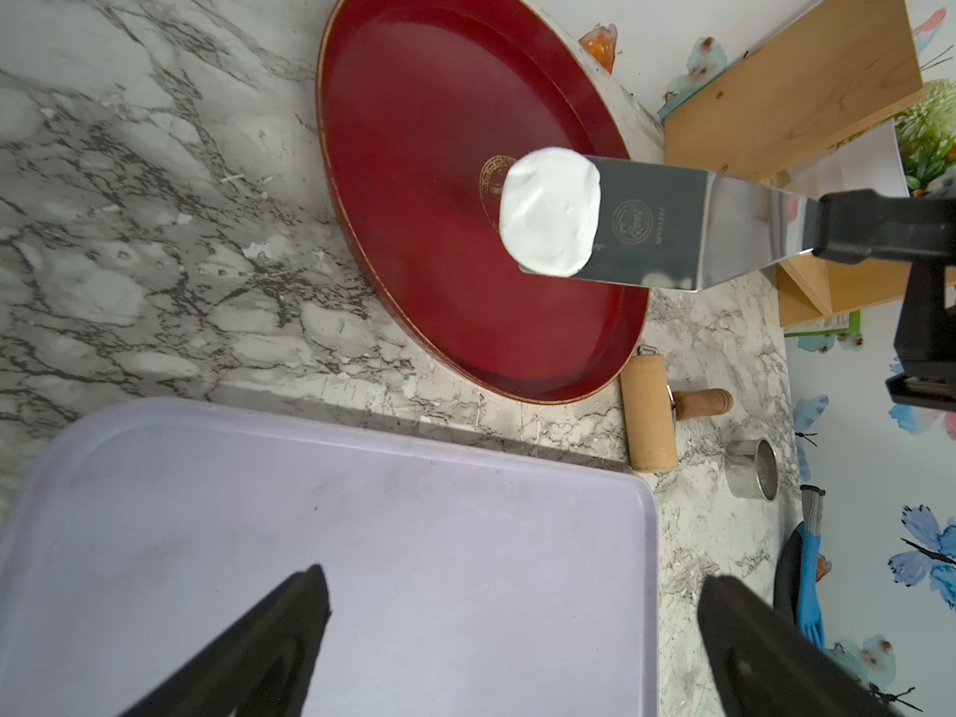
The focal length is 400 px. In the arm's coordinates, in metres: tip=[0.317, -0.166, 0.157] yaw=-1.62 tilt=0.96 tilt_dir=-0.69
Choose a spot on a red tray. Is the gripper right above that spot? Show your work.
Red tray: pixel (430, 123)
Spot straight below the gripper: (326, 532)
Offset right in the image ≈ 0.039 m
Offset up in the image ≈ 0.244 m
Image right, in the arm's axes = (cos(yaw), sin(yaw)) = (cos(-1.62), sin(-1.62)) = (-0.049, -0.999)
Image up, in the arm's axes = (-sin(yaw), cos(yaw)) = (0.999, -0.049)
Move = offset right × image right + offset up × image up = 0.039 × (-0.049, -0.999) + 0.244 × (0.999, -0.049) = (0.242, -0.051) m
Target = tip + move = (0.317, -0.166) + (0.242, -0.051) = (0.559, -0.217) m
Length of the move = √(0.242² + (-0.051)²) = 0.247 m
Lined up (within 0.02 m)? 0.247 ≥ 0.02, so no
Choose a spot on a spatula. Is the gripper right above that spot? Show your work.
Spatula: pixel (664, 223)
Spot straight below the gripper: (326, 532)
Offset right in the image ≈ 0.095 m
Offset up in the image ≈ 0.132 m
Image right, in the arm's axes = (cos(yaw), sin(yaw)) = (cos(-1.62), sin(-1.62)) = (-0.049, -0.999)
Image up, in the arm's axes = (-sin(yaw), cos(yaw)) = (0.999, -0.049)
Move = offset right × image right + offset up × image up = 0.095 × (-0.049, -0.999) + 0.132 × (0.999, -0.049) = (0.127, -0.101) m
Target = tip + move = (0.317, -0.166) + (0.127, -0.101) = (0.444, -0.267) m
Length of the move = √(0.127² + (-0.101)²) = 0.162 m
Lined up (within 0.02 m)? 0.162 ≥ 0.02, so no
